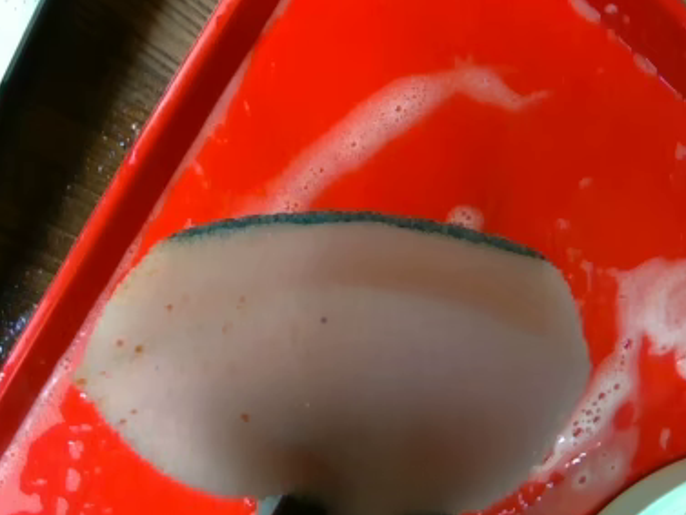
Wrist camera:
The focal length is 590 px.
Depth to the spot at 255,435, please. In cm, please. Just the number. 7.8
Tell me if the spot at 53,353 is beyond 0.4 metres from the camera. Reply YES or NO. NO
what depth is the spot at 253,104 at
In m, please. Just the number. 0.180
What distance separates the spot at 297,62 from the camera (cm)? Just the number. 17.9
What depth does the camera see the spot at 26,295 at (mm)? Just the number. 180
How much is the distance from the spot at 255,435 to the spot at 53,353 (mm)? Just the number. 130
